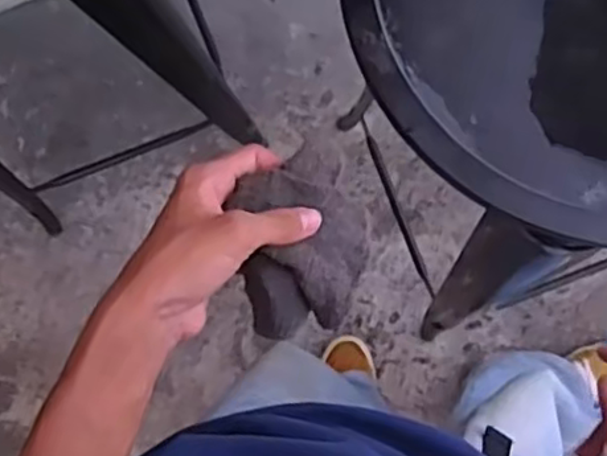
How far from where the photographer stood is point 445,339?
136.3 cm

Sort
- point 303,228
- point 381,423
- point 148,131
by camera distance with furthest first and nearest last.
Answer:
point 148,131 > point 381,423 > point 303,228

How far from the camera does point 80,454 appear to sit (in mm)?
387

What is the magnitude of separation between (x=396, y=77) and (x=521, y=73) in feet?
0.336

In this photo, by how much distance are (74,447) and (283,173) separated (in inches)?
7.13

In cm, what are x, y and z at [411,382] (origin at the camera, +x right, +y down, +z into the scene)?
(18.3, 26.2, 134.0)

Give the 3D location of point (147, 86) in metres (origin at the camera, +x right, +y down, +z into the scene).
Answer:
(-0.273, -0.248, 1.418)

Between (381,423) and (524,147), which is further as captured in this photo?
(524,147)

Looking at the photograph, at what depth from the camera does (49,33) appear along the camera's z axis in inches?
57.76

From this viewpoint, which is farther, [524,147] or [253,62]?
[253,62]

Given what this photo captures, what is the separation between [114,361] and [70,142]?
1097mm

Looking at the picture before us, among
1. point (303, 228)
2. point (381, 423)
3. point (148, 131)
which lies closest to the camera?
point (303, 228)

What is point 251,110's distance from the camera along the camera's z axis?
55.98 inches

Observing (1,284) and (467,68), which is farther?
(1,284)

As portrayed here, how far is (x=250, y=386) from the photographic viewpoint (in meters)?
0.760

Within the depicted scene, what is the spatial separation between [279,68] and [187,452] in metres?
1.064

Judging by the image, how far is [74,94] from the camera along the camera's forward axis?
4.758 feet

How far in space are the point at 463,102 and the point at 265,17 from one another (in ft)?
2.851

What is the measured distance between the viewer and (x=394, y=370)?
1.348 metres

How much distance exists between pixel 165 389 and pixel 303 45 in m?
0.646

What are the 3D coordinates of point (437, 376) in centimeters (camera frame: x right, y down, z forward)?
(22.7, 25.1, 134.4)

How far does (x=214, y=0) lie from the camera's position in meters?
1.417

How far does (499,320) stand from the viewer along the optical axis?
4.415 feet
